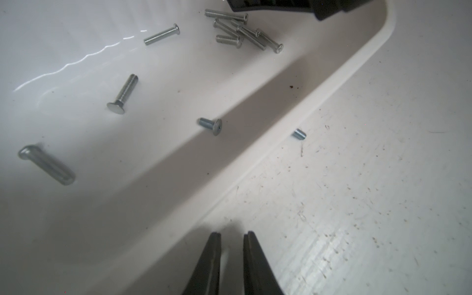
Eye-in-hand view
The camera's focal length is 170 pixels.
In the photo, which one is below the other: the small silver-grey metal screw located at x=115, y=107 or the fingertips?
the fingertips

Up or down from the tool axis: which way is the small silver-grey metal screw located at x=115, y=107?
up

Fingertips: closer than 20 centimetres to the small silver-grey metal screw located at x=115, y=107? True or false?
true

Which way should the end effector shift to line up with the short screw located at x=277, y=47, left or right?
right

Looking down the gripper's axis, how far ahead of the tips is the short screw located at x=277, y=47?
117 millimetres

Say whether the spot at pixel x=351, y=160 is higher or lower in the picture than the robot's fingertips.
higher

